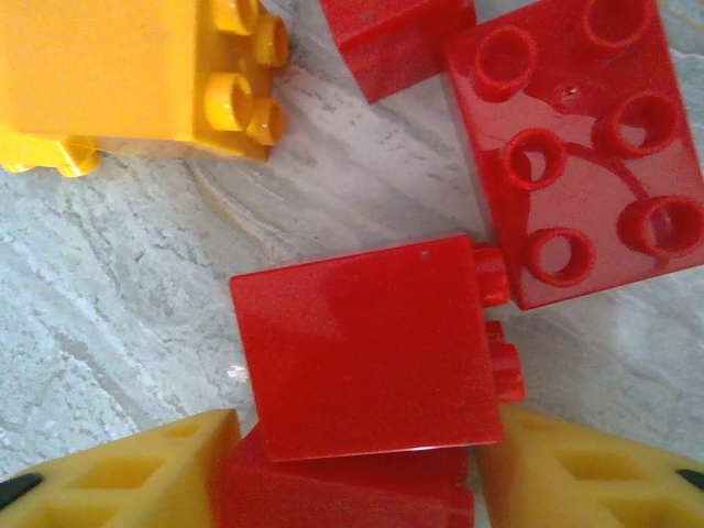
camera to the red lego at 369,347 distance pls
[1] 66 mm
[2] 14 mm
[3] 30 mm
1
Looking at this photo, what's the depth of the orange lego at 121,72?
[1] 68 mm
[2] 184 mm
[3] 41 mm
[4] 112 mm
1
How far away does the spot at 411,404 sit from the point where this was shot?
[1] 65 mm
[2] 144 mm
1
distance camera the spot at 237,475
[1] 124 mm
[2] 72 mm
[3] 42 mm
2
What depth would a depth sensor at the camera report for the spot at 600,20?
[1] 138 mm
[2] 294 mm
[3] 65 mm
3
Estimate how far the orange lego at 121,72 lies from the spot at 255,349 in the physical scene.
[1] 83 mm
[2] 49 mm
2
